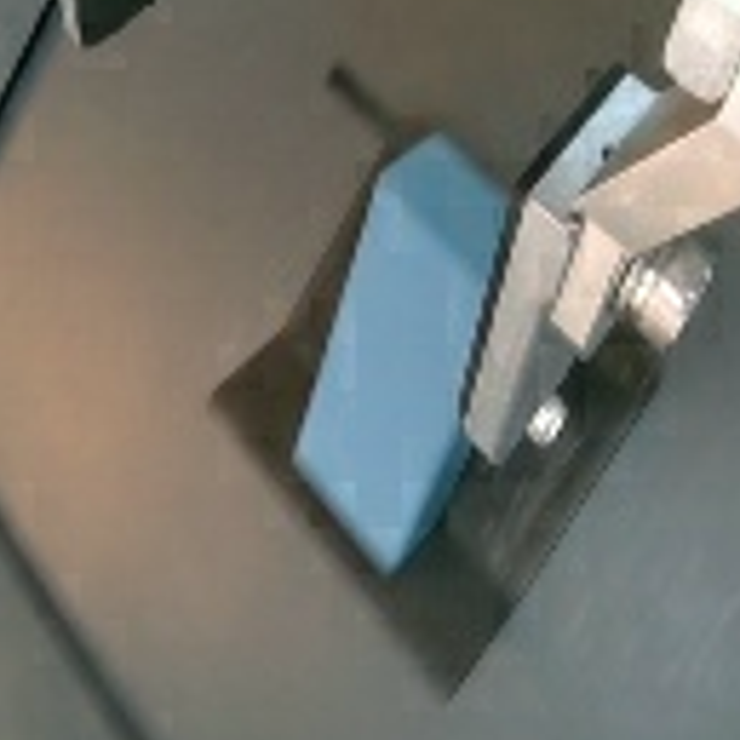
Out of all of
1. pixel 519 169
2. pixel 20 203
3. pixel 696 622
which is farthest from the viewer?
pixel 20 203

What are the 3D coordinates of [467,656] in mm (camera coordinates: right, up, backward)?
(32, -73, -314)

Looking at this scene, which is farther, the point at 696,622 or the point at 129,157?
the point at 129,157

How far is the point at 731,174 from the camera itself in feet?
0.316

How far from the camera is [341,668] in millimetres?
357

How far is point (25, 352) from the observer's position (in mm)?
409

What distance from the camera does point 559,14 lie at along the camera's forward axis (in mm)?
337

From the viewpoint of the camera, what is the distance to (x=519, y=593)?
33.1 centimetres

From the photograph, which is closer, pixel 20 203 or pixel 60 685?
pixel 60 685

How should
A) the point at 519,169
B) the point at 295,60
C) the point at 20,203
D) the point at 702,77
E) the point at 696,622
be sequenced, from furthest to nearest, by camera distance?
the point at 20,203, the point at 295,60, the point at 519,169, the point at 696,622, the point at 702,77

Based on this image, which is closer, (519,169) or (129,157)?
(519,169)

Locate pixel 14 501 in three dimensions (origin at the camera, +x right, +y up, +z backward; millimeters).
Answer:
(-169, -47, -409)

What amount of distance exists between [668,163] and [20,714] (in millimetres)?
350

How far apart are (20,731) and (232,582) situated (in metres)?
0.104

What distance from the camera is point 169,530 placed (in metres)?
0.382

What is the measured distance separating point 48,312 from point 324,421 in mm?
166

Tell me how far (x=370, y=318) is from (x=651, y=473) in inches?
4.41

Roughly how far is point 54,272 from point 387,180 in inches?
8.20

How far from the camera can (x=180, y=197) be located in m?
0.384

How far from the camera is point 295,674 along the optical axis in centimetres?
36.3

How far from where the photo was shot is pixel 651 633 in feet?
1.060

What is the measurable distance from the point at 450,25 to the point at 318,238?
80 millimetres

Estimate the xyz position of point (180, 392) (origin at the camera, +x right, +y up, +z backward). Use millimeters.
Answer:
(-82, -7, -382)
